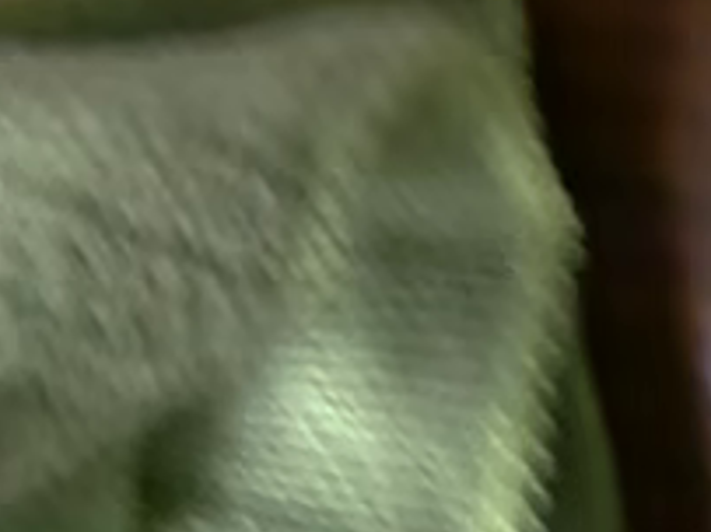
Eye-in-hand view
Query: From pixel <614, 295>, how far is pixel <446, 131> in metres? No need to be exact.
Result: Roughly 0.02 m.
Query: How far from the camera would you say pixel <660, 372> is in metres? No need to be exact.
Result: About 0.10 m from the camera.
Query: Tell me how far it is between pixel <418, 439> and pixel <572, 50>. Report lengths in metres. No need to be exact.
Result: Just about 0.04 m.
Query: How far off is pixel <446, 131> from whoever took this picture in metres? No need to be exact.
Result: Roughly 0.09 m.
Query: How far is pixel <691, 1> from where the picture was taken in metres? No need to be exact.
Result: 0.09 m from the camera.
